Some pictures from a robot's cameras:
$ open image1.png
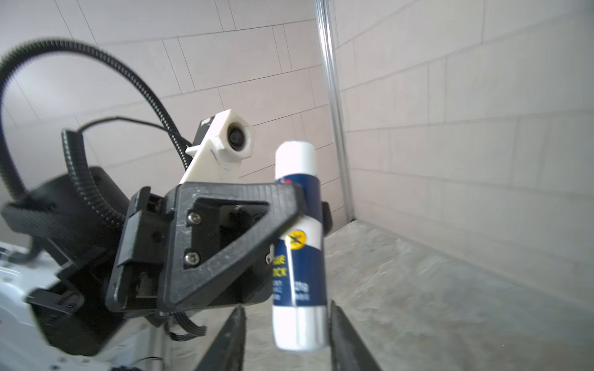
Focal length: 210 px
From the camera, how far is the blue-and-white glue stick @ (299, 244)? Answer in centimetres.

9.3

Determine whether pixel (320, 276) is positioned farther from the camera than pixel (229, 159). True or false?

false

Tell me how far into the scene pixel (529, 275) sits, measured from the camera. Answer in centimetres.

44.9

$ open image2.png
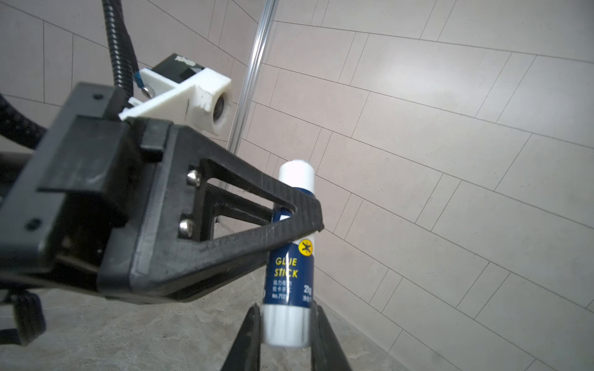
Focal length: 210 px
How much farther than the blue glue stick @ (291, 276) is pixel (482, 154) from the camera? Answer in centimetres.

36.5

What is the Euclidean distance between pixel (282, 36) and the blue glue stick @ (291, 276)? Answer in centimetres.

80.9

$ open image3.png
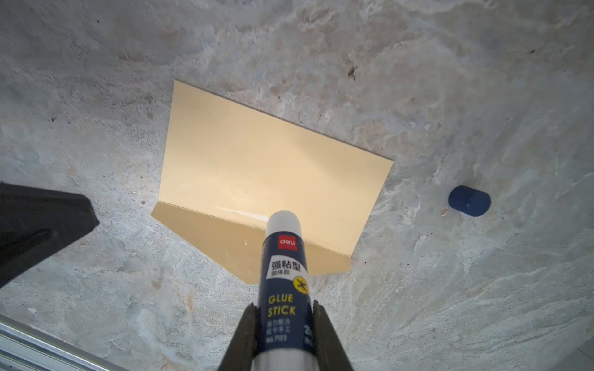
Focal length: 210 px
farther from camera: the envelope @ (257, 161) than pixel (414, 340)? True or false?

false

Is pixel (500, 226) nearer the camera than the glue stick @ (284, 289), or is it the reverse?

glue stick @ (284, 289)

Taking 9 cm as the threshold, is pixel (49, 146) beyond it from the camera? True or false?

true

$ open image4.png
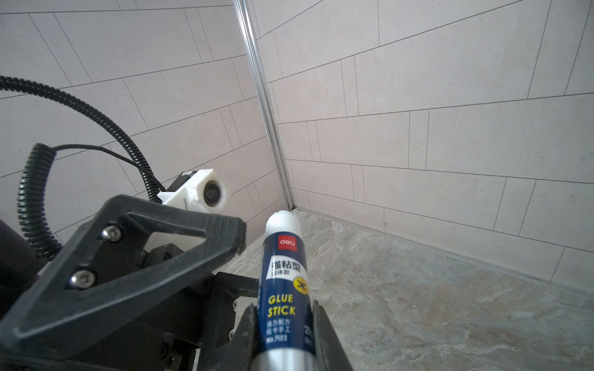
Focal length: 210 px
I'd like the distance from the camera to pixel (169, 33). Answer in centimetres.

56.1

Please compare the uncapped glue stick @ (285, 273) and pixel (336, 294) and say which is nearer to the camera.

uncapped glue stick @ (285, 273)

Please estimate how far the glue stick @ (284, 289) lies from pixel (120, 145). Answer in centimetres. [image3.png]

20.9

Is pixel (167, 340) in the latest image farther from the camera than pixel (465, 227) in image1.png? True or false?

false

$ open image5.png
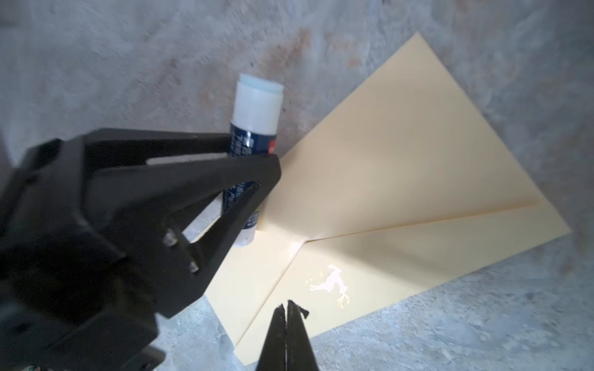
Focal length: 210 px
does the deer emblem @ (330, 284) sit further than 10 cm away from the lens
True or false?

true

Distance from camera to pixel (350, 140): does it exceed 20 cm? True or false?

false

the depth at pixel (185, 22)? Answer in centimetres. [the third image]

17.4

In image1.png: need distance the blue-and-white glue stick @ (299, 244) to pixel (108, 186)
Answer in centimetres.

18.1

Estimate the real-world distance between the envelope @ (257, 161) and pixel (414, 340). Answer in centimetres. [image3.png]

31.6

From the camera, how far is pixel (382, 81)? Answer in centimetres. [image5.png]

11.0

